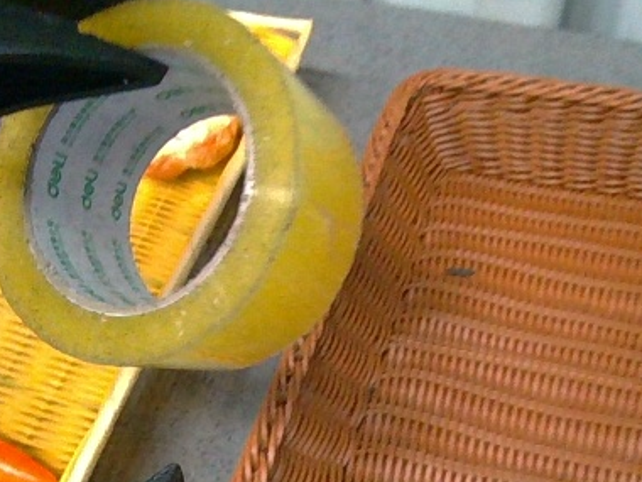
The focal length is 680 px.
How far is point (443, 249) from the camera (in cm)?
42.0
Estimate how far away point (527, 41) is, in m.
0.551
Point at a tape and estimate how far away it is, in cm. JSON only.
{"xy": [66, 163], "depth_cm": 21.8}
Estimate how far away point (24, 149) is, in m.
0.208
